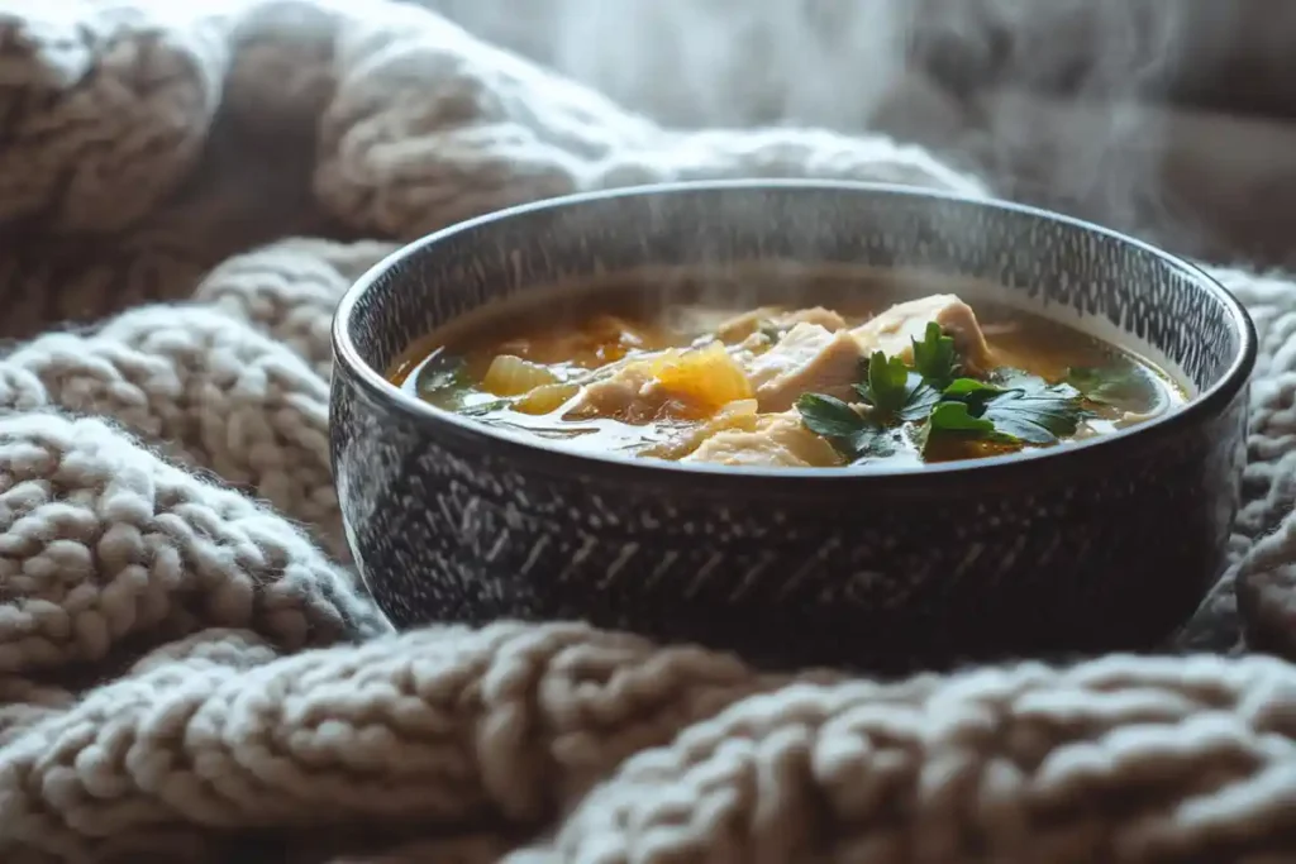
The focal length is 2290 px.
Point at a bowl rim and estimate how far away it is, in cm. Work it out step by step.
Position in the image: (791, 477)
Edge pixels: (337, 354), (1251, 367)
Size in pixels = sqrt((1251 - 337)^2 + (367 - 354)^2) = 914 px
Physical size ≈ 14.7 cm
Distance from the camera = focal length * physical size / size in pixels = 2290 * 14.7 / 914 = 36.8 cm
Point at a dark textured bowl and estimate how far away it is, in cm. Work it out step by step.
Position in the image: (799, 525)
Edge pixels: (332, 440), (1239, 461)
Size in pixels = sqrt((1239 - 332)^2 + (461 - 440)^2) = 907 px
Physical size ≈ 14.7 cm
Distance from the camera = focal length * physical size / size in pixels = 2290 * 14.7 / 907 = 37.1 cm
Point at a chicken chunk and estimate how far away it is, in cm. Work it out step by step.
Position in the image: (666, 387)
Edge pixels: (568, 410), (743, 373)
Size in pixels = sqrt((743 - 568)^2 + (410 - 373)^2) = 179 px
Physical size ≈ 3.5 cm
Distance from the camera = focal length * physical size / size in pixels = 2290 * 3.5 / 179 = 44.8 cm
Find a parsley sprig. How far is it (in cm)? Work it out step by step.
Position in the image: (942, 402)
Edge pixels: (797, 406), (1082, 402)
Size in pixels = sqrt((1082 - 797)^2 + (406 - 402)^2) = 285 px
Physical size ≈ 5.4 cm
Distance from the camera = focal length * physical size / size in pixels = 2290 * 5.4 / 285 = 43.4 cm
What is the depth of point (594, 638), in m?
0.36
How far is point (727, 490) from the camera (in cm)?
35.1
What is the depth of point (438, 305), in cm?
46.7
